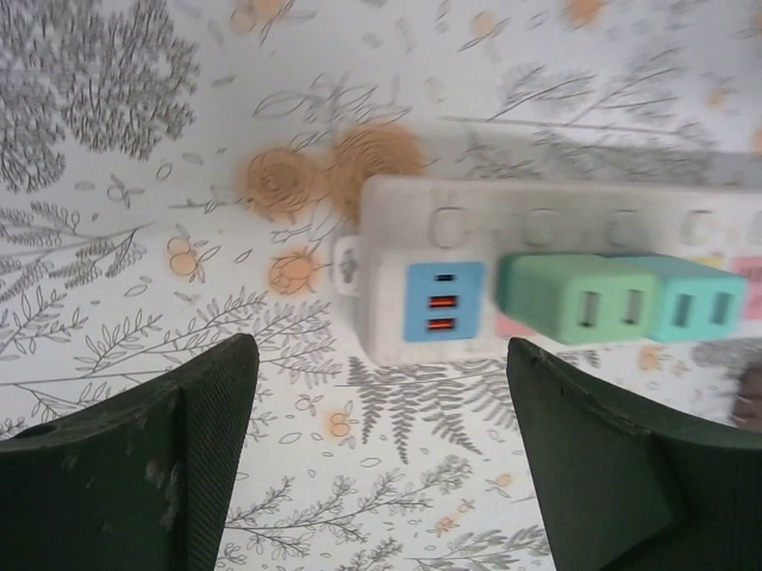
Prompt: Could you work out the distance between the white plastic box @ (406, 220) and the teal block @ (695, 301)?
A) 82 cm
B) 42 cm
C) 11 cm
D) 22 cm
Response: C

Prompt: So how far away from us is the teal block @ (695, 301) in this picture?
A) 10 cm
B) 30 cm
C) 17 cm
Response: C

